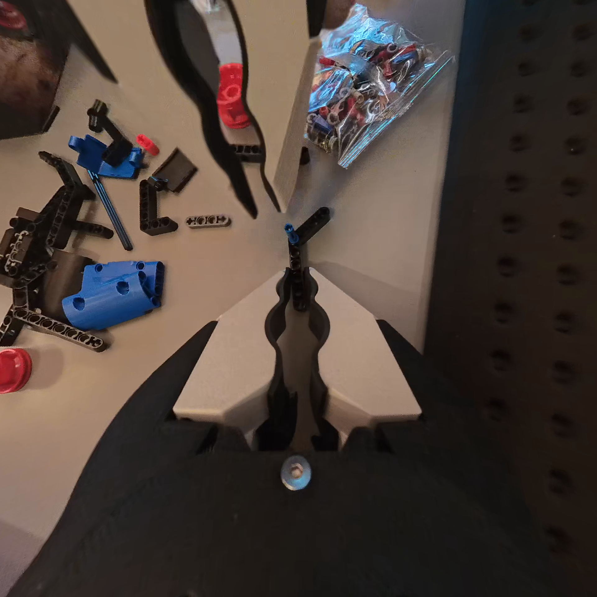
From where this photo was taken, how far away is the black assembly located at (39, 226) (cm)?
Around 17.6 centimeters.

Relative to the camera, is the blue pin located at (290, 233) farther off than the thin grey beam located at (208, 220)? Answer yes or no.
No.

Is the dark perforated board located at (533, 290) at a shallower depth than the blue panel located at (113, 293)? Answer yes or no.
Yes.

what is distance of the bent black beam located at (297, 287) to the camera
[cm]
Around 14.8 centimeters.

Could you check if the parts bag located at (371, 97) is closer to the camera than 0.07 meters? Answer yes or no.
No.

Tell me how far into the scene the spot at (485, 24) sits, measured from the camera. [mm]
Around 144 millimeters.

